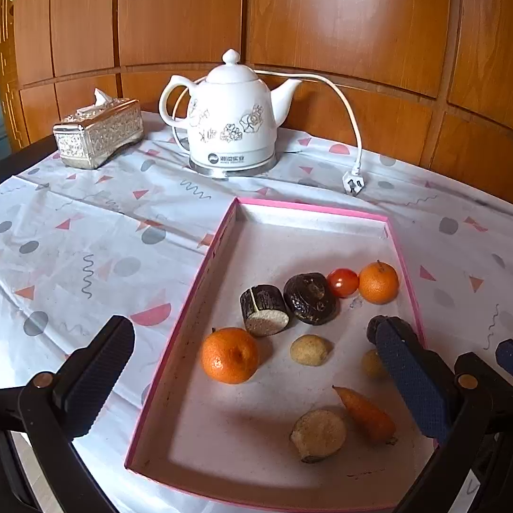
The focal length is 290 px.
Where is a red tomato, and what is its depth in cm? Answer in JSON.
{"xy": [343, 282], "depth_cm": 24.1}
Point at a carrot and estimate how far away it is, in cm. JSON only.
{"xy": [369, 415], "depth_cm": 15.1}
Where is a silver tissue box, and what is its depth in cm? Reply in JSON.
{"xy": [98, 133], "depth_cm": 46.3}
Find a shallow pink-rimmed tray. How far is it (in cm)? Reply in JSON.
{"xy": [205, 262], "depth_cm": 25.2}
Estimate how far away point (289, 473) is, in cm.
13.5
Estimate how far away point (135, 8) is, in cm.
50.0
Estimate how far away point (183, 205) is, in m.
0.369
